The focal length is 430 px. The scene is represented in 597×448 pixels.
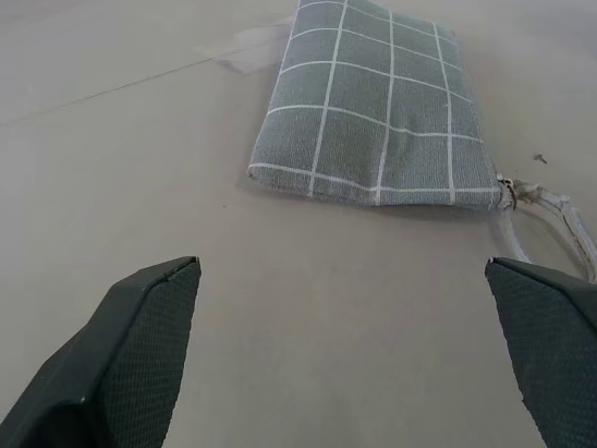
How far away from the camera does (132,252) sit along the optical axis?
192mm

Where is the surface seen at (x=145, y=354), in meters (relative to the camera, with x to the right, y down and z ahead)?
(-0.025, 0.021, 0.069)

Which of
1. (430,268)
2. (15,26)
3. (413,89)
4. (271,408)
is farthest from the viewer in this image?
(15,26)

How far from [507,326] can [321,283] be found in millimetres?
99

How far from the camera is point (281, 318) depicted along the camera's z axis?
17.1cm

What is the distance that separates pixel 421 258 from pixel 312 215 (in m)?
0.056

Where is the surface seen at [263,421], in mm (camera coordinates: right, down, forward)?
(-12, 66, 140)

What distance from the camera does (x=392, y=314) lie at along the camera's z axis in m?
0.175

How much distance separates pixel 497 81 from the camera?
1.032 feet

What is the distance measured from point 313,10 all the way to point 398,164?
147 millimetres

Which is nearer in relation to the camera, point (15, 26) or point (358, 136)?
point (358, 136)

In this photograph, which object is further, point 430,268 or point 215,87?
point 215,87

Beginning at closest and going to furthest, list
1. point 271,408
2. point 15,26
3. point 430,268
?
point 271,408
point 430,268
point 15,26

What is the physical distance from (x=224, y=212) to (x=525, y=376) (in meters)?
0.157

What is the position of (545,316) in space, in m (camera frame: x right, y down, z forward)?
(0.045, 0.017, 0.077)

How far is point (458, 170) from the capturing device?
0.211 meters

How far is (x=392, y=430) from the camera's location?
0.462ft

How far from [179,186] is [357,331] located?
119mm

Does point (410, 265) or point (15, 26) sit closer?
point (410, 265)

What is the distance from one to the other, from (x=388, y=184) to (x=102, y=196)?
0.471 ft

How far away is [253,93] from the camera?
0.292 m

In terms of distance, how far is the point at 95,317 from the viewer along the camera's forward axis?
0.228ft

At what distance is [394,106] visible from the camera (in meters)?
0.237
